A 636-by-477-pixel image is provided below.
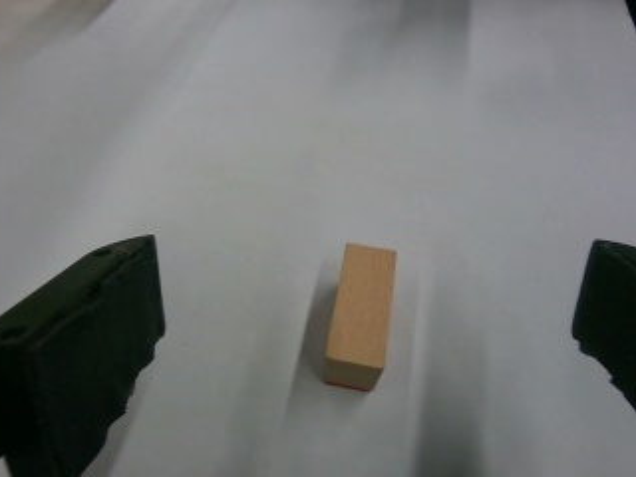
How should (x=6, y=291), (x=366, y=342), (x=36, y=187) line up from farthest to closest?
(x=36, y=187), (x=6, y=291), (x=366, y=342)

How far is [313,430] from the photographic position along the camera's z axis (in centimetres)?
12.1

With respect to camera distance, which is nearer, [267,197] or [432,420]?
[432,420]

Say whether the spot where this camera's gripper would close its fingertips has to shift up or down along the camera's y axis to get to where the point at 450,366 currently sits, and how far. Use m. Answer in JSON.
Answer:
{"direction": "down", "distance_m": 0.032}

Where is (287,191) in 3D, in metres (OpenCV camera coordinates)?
(-0.012, -0.018, 0.169)

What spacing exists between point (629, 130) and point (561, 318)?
11.6cm

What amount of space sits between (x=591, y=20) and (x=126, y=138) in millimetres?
270

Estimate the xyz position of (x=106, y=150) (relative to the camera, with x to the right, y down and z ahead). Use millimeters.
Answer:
(-87, -36, 178)

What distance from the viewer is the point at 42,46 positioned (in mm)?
215

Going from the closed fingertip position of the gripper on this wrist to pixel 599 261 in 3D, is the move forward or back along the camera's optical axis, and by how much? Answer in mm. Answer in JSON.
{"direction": "back", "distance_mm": 29}

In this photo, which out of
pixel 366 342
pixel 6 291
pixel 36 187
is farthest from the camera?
pixel 36 187

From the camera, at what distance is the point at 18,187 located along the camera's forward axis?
16.6cm

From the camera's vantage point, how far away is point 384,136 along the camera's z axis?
0.621ft

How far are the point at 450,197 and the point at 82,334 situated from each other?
140mm

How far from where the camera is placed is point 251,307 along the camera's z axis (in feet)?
0.464

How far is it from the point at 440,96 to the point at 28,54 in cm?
20.1

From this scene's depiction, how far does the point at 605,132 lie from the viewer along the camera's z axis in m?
0.198

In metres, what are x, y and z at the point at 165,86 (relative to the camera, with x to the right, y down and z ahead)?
(-0.071, -0.071, 0.202)

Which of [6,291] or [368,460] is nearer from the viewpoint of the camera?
[368,460]

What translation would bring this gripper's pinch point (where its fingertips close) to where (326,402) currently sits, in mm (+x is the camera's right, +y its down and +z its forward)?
(-10, 40, 12)

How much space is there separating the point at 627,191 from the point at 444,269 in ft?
0.308

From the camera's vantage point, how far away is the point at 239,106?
0.642 feet

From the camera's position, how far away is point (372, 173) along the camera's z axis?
0.176 m

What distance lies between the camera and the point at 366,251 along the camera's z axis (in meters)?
0.125

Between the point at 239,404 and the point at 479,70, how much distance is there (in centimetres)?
19.5

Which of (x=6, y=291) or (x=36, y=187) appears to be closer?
(x=6, y=291)

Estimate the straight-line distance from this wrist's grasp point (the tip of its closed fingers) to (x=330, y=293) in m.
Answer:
0.035
